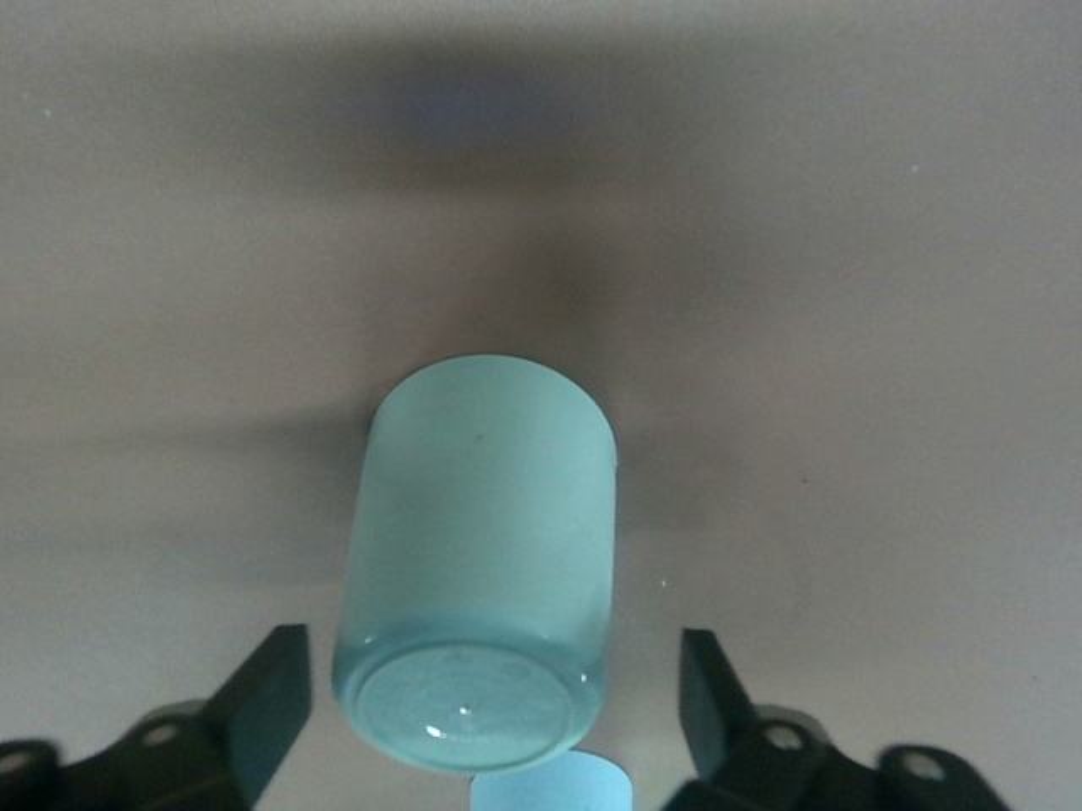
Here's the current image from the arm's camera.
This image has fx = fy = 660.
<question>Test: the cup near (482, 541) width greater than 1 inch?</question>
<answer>Yes</answer>
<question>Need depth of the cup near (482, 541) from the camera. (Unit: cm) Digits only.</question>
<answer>13.8</answer>
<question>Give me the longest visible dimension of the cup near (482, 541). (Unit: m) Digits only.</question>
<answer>0.103</answer>
